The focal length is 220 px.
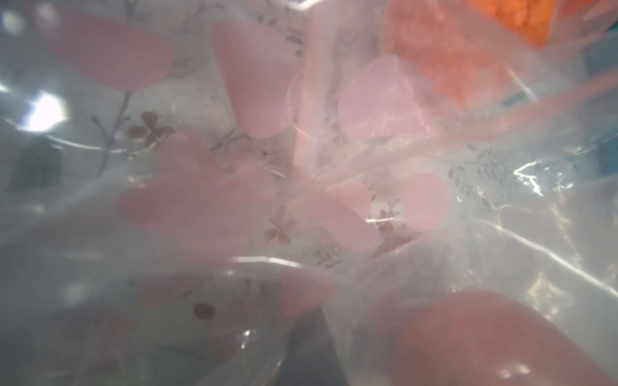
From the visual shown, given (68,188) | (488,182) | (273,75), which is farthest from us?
(488,182)

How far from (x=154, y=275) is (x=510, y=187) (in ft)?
0.70

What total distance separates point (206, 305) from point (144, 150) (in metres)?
0.06

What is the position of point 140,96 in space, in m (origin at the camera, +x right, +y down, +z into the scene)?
(-0.064, -0.034, 0.082)

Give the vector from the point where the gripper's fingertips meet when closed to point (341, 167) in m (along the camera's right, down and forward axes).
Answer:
(0.016, -0.062, 0.010)

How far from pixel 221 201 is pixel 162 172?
0.02 m

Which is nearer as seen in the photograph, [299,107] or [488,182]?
[299,107]

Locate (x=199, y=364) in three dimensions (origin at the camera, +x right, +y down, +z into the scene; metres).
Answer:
(-0.042, 0.061, 0.083)

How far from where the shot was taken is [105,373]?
0.07m

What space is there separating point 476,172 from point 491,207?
0.03 meters

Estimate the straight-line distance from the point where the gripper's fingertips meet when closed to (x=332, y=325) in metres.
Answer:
0.01

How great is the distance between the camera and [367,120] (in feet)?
0.36

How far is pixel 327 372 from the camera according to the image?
2.41 inches

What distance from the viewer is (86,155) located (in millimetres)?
75

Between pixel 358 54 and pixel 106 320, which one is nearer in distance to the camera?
pixel 106 320

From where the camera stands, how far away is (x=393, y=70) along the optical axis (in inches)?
4.58

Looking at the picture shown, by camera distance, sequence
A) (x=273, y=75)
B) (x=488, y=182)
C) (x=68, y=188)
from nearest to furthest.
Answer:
(x=68, y=188) < (x=273, y=75) < (x=488, y=182)

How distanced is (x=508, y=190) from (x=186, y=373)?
0.681ft

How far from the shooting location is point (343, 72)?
0.358ft

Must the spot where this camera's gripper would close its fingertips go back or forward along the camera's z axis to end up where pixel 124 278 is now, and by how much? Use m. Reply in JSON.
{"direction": "back", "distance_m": 0.019}

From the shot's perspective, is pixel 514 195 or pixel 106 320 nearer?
pixel 106 320

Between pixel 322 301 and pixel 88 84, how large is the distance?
0.12 m

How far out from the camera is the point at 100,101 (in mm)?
78

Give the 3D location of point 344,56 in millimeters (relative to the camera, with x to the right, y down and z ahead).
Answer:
(18, -65, 110)

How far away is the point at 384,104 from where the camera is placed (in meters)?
0.11

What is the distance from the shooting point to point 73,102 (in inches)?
2.95

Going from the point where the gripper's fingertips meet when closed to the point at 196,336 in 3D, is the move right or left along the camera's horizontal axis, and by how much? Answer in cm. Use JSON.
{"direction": "left", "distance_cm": 4.3}
